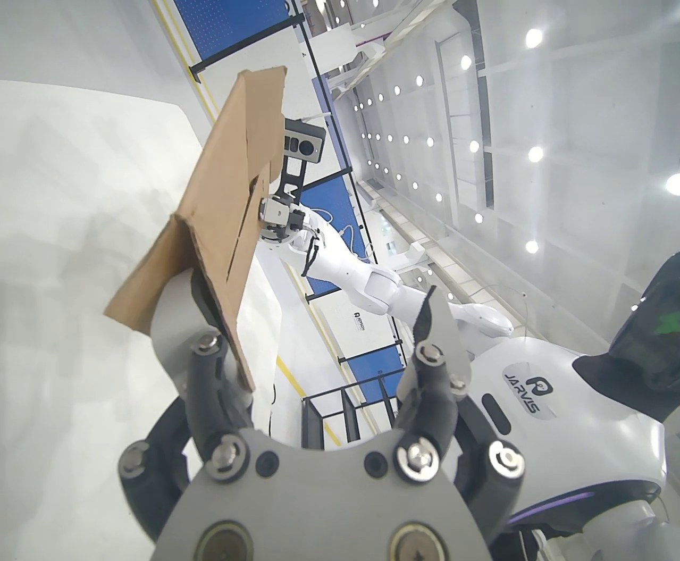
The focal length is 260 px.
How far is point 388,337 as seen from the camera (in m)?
4.118

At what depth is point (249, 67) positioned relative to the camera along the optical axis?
7.890 feet

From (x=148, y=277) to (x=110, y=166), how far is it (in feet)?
1.115

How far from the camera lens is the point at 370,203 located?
596.3 centimetres

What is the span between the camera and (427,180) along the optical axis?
209.58 inches

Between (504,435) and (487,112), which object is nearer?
(504,435)

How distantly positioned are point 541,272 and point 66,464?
4438 mm

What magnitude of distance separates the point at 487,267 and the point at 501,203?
3.919ft

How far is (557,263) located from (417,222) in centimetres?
319.4

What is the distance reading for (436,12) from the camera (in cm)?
327.5

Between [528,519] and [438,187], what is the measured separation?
5427 millimetres

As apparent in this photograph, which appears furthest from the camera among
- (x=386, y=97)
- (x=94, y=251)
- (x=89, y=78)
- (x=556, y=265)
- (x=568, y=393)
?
(x=386, y=97)

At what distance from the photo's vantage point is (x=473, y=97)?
3434mm

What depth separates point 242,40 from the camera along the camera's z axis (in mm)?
2277

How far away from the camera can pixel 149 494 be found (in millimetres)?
56

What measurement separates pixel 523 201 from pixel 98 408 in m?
4.238

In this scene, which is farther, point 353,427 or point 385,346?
point 385,346

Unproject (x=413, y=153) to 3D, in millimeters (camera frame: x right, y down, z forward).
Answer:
(1536, -2630, 5357)

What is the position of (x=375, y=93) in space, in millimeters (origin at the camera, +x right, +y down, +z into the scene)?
(791, -4119, 5592)

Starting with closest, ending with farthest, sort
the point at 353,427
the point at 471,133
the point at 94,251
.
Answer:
the point at 94,251 < the point at 353,427 < the point at 471,133

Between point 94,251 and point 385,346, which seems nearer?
point 94,251

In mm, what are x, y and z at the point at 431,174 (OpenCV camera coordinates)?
(1806, -2090, 5111)

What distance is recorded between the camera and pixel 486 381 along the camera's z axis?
1.493 ft
